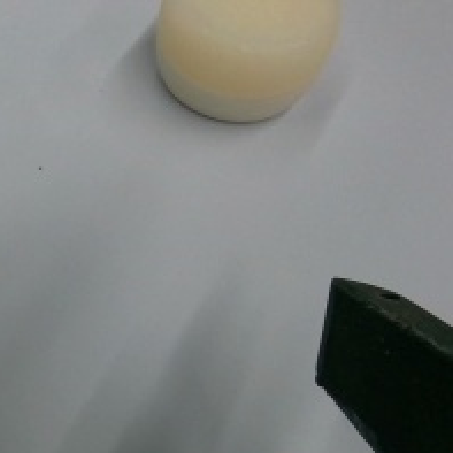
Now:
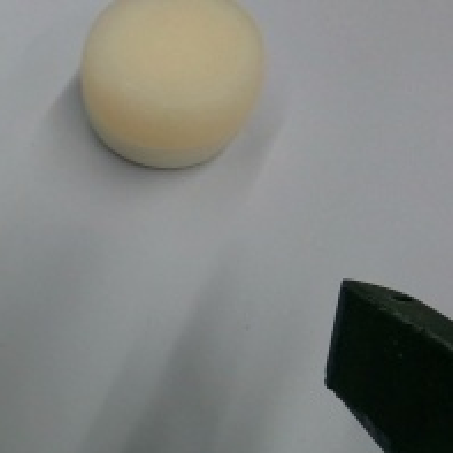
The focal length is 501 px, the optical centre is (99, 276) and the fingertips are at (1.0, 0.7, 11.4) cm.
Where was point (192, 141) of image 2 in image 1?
[259, 90]
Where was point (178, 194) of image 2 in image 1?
[238, 148]
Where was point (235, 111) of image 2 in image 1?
[307, 64]
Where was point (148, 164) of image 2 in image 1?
[212, 115]
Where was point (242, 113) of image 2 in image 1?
[312, 67]
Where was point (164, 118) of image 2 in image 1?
[238, 63]
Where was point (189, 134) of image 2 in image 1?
[257, 82]
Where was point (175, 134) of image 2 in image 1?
[247, 80]
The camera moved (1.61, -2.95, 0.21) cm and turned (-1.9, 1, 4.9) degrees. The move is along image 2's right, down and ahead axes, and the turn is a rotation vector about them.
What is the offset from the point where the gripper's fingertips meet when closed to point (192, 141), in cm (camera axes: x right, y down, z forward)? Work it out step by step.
Match in image 1: (259, 90)
Lens distortion: small
With the camera's turn undone = (259, 90) rotated by (1.9, -1, -4.9) degrees = (234, 59)
Shift in y = 59 - 141 = -82 px
Pixels from centre = 59 - 276 = -217 px
Depth = (focal length · move down - pixels from centre · move ahead) / shift = (501 · (-2.95) - (-217) · 0.21) / (-82) = (-1477.95 - (-45.57)) / (-82) = -1432.38 / (-82) = 17.5 cm
Right of the camera = (x - centre x) · depth / focal length = (192 - 99) · 17.5 / 501 = 3.2 cm
Down from the camera = (y - centre y) · depth / focal length = (141 - 276) · 17.5 / 501 = -4.7 cm
Offset = (right, down, depth) - fingertips = (3.2, -4.7, 17.5) - (1.0, 0.7, 11.4) = (2.2, -5.4, 6.1) cm
Would closing now pinch that exact spot? no
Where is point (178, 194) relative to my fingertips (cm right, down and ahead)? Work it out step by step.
Match in image 1: (238, 148)
Lens distortion: small
With the camera's turn undone = (238, 148) rotated by (1.9, -1, -4.9) degrees = (218, 120)
Shift in y = 120 - 194 = -74 px
Pixels from centre = 120 - 276 = -156 px
Depth = (focal length · move down - pixels from centre · move ahead) / shift = (501 · (-2.95) - (-156) · 0.21) / (-74) = (-1477.95 - (-32.76)) / (-74) = -1445.19 / (-74) = 19.5 cm
Right of the camera = (x - centre x) · depth / focal length = (178 - 99) · 19.5 / 501 = 3.1 cm
Down from the camera = (y - centre y) · depth / focal length = (194 - 276) · 19.5 / 501 = -3.2 cm
Offset = (right, down, depth) - fingertips = (3.1, -3.2, 19.5) - (1.0, 0.7, 11.4) = (2.1, -3.9, 8.1) cm
Would closing now pinch that exact spot? no
